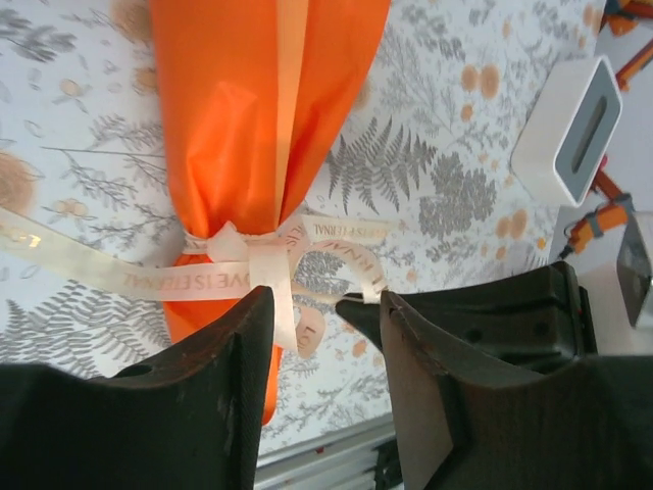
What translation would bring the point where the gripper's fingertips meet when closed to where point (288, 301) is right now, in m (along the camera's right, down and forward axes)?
(-0.022, 0.015, 0.093)

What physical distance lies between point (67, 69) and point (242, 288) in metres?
0.18

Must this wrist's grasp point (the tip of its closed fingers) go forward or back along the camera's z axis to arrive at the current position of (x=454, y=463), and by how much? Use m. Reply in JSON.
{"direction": "back", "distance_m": 0.083}

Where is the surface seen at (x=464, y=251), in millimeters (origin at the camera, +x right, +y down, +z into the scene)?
(190, 8, 532)

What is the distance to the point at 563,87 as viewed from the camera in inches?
21.00

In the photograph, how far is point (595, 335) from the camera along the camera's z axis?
7.67 inches

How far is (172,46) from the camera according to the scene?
0.24 m

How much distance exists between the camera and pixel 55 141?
25.3 centimetres

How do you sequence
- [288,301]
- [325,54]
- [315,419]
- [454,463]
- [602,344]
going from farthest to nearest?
[315,419], [325,54], [288,301], [602,344], [454,463]

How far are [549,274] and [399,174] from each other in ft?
0.81

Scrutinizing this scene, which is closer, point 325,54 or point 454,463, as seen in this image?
point 454,463

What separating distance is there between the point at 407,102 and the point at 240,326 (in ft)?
1.23

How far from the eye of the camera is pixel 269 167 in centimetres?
27.8

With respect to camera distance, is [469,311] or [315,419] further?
[315,419]

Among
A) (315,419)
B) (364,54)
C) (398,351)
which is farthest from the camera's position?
(315,419)

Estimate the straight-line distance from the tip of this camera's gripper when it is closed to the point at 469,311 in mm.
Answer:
105

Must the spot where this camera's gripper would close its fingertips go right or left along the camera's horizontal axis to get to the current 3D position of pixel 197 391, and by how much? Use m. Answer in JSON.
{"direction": "left", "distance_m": 0.022}

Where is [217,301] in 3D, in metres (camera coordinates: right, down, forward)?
(-0.071, 0.038, 0.271)

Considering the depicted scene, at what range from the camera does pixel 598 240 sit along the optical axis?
679 mm

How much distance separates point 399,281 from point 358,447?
0.704 ft

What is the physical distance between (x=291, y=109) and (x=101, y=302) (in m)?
0.20

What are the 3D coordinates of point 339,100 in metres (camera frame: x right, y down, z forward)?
(0.013, -0.113, 0.310)

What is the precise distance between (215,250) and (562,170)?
1.551 ft

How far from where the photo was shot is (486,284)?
0.22m

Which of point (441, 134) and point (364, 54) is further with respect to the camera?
point (441, 134)

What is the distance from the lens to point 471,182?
20.06 inches

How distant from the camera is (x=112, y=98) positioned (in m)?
0.27
